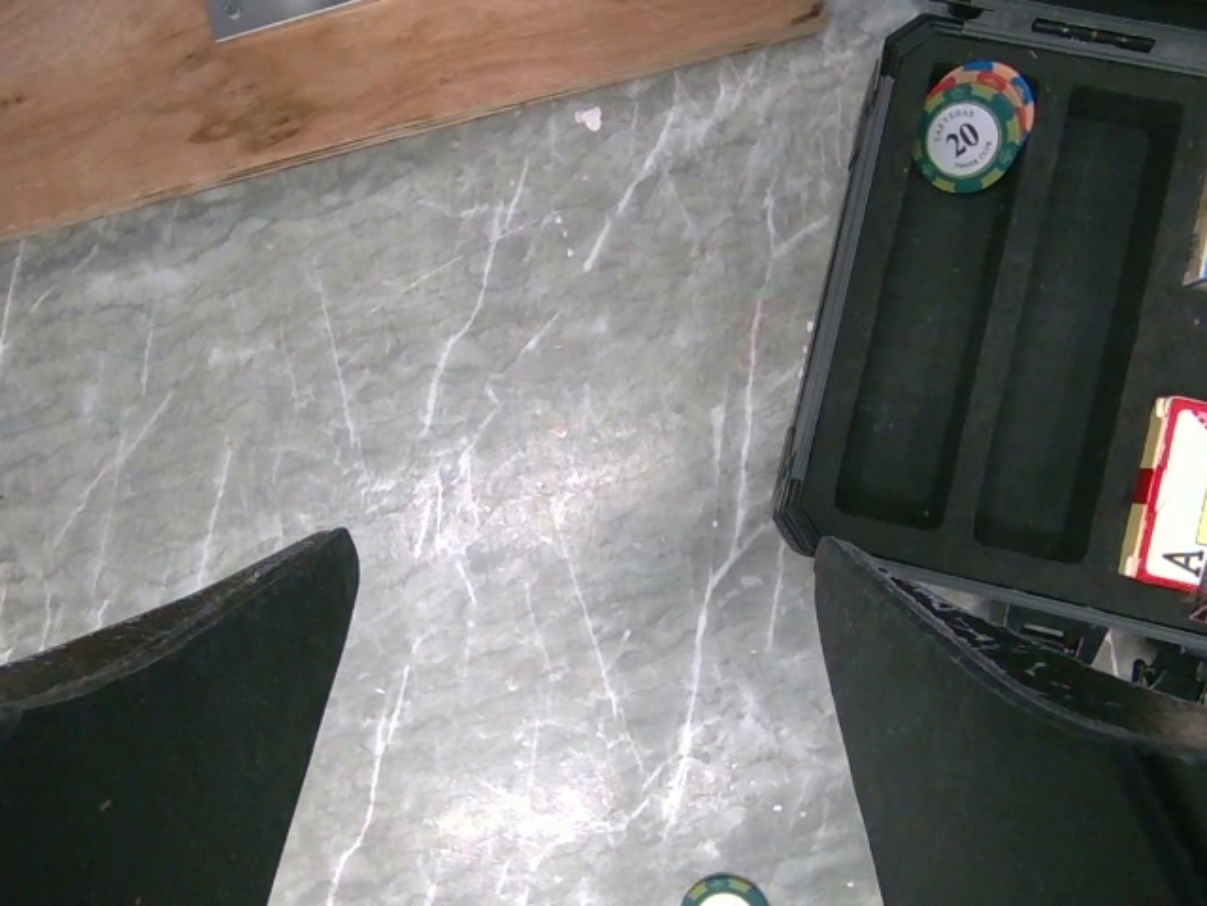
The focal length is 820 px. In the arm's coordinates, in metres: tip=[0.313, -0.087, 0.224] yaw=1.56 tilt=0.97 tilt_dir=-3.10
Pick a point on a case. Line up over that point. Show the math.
Case: at (1013, 325)
Spot straight below the gripper: (634, 536)
Offset right in the picture ~ 0.141 m
Offset up in the picture ~ 0.080 m
Picture right, in the arm's axes = (cos(yaw), sin(yaw)) = (cos(1.56), sin(1.56)) = (0.011, 1.000)
Picture up, in the arm's axes = (-sin(yaw), cos(yaw)) = (-1.000, 0.011)
Move = offset right * picture right + offset up * picture up = 0.141 * (0.011, 1.000) + 0.080 * (-1.000, 0.011) = (-0.078, 0.142) m
Goal = tip + move = (0.313, -0.087) + (-0.078, 0.142) = (0.235, 0.055) m
Distance to move = sqrt((-0.078)**2 + 0.142**2) = 0.162 m
Already lined up (within 0.02 m)? 0.162 >= 0.02, so no
